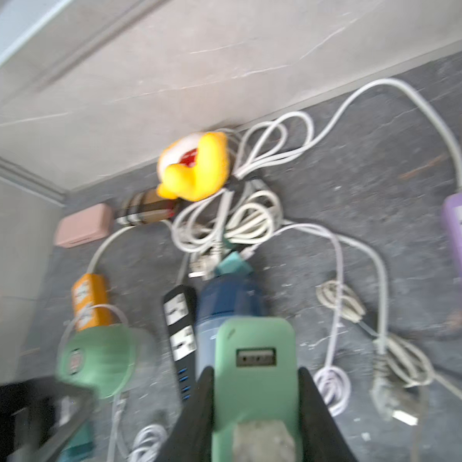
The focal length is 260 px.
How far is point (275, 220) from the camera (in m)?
0.360
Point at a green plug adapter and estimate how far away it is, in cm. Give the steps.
Pixel: (257, 389)
Edges: (214, 389), (298, 389)
Apparent size = 298 - 214 = 84 px
True size ≈ 2.5 cm
Depth = focal length × true size / apparent size = 260 × 2.5 / 84 = 7.7 cm
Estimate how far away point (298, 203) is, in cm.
39.9
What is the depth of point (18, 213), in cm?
67.8
